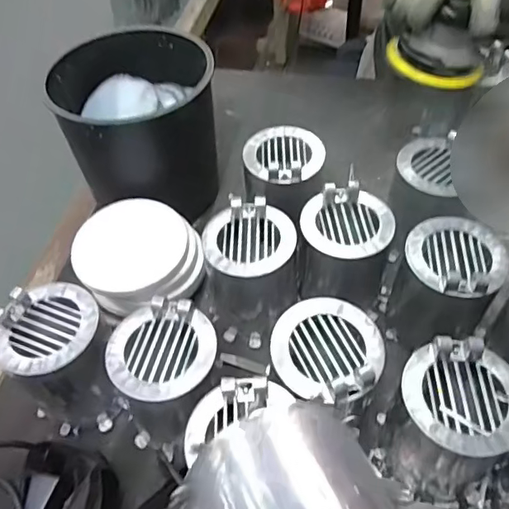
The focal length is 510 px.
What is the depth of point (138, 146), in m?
0.525
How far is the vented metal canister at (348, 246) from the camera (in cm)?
51.6
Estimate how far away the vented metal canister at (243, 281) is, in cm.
50.4
